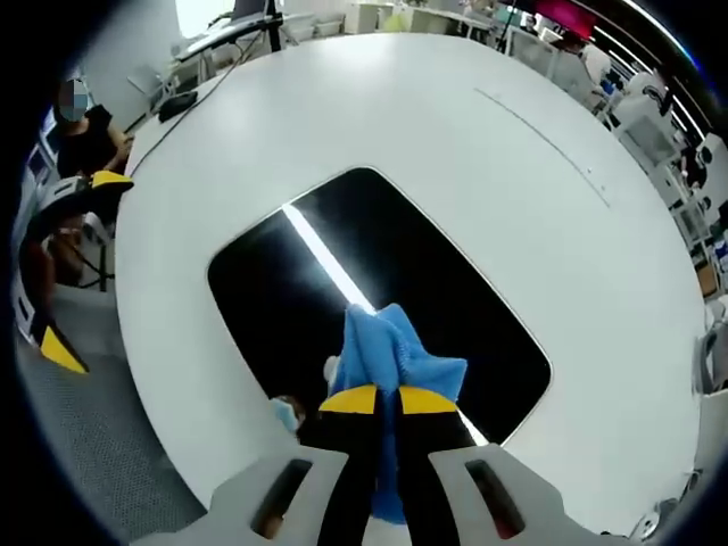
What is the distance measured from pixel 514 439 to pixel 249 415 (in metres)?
0.181

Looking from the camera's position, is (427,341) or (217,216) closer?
(427,341)

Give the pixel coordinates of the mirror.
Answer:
(375, 239)

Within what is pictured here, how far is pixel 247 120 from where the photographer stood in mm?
225

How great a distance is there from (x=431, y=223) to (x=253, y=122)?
0.253 metres

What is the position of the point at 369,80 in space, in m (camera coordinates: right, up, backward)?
(-0.013, 0.297, -0.271)

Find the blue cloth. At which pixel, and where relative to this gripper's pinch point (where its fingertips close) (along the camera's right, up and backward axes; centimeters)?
(381, 347), offset (-0.9, 2.0, 1.1)

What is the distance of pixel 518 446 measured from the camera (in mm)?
118

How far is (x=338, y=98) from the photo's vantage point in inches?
9.57

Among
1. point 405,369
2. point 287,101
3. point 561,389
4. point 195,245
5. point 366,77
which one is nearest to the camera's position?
point 405,369

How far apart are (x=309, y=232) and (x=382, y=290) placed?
0.066 meters

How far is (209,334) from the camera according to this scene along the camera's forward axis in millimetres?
136

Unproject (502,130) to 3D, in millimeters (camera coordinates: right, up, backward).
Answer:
(165, 195, -243)

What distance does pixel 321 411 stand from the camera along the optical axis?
7.7 cm

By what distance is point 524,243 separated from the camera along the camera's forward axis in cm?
17.7

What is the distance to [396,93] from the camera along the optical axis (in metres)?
0.255

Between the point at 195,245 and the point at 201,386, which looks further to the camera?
the point at 195,245

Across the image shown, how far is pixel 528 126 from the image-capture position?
262 mm

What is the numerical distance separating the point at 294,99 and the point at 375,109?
118 mm
